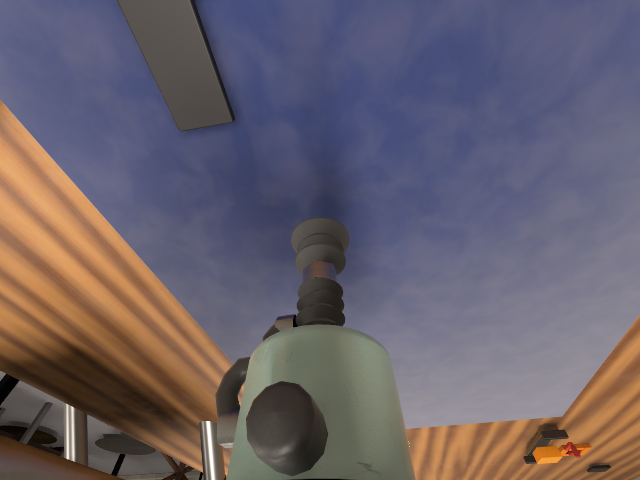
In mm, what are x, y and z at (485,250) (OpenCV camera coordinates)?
(198, 13, 349)

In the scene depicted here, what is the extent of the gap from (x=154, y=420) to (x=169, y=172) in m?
0.755

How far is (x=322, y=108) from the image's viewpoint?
246 millimetres

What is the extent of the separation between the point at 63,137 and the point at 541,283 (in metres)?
0.560

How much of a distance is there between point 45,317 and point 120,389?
26.1 centimetres

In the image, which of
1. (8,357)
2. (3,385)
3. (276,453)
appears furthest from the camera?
(3,385)

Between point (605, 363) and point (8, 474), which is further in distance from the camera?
point (605, 363)

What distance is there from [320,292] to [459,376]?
58.8cm

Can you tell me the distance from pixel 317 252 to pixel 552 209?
323mm

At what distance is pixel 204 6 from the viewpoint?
203 millimetres

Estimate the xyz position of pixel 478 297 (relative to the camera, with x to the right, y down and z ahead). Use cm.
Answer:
(22.1, 8.0, 40.6)

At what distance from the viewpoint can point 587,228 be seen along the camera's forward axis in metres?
0.327

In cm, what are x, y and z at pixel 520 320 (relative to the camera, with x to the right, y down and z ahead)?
(30.3, 12.2, 44.0)

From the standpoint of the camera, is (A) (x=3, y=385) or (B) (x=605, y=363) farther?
(A) (x=3, y=385)

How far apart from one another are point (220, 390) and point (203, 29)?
237 mm

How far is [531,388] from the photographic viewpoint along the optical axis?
0.590 m

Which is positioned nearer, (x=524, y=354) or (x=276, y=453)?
(x=276, y=453)

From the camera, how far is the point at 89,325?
0.476m

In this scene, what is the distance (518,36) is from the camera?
0.214 m

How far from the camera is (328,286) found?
98mm

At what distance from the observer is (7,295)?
427 mm

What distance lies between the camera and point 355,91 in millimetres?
238

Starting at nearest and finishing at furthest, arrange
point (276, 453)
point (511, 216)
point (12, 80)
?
point (276, 453) → point (12, 80) → point (511, 216)
